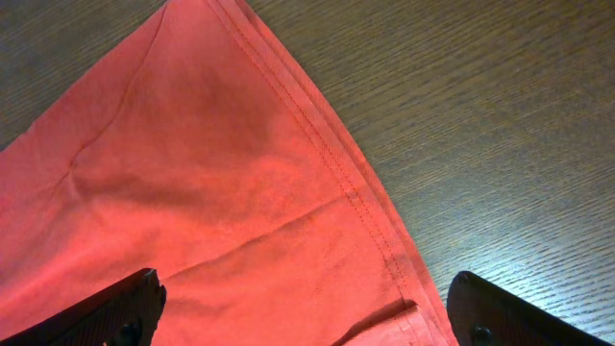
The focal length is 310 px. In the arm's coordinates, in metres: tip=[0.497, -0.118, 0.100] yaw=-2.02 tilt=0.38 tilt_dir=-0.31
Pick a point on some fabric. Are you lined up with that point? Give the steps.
Fabric: pixel (188, 172)
Going straight down, the gripper lands at: (314, 218)
Offset right in the picture ~ -0.081 m
Offset up in the picture ~ 0.029 m
Picture right, in the arm's axes = (cos(yaw), sin(yaw)) = (cos(-2.02), sin(-2.02)) = (-0.434, -0.901)
Picture up, in the arm's axes = (-sin(yaw), cos(yaw)) = (0.901, -0.434)
Move = offset right * picture right + offset up * picture up = -0.081 * (-0.434, -0.901) + 0.029 * (0.901, -0.434) = (0.061, 0.060) m
New position = tip + move = (0.497, -0.118) + (0.061, 0.060) = (0.558, -0.058) m
Distance to move = sqrt(0.061**2 + 0.060**2) = 0.086 m
Lined up (within 0.02 m)? 0.086 >= 0.02, so no
